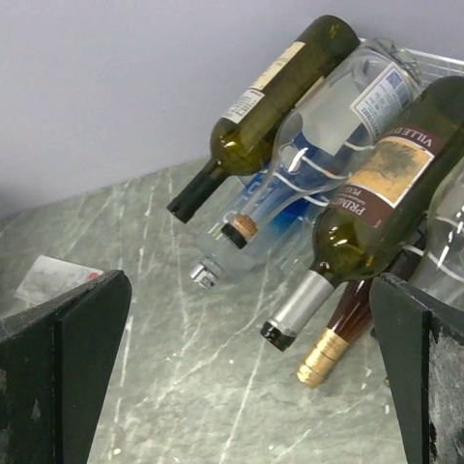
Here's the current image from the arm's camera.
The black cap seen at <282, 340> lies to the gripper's right.
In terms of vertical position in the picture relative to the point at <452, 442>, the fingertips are further up.
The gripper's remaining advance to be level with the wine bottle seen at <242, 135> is 11 in.
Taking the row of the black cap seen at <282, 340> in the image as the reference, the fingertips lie above it.
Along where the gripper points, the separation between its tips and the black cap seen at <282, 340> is 3 in.
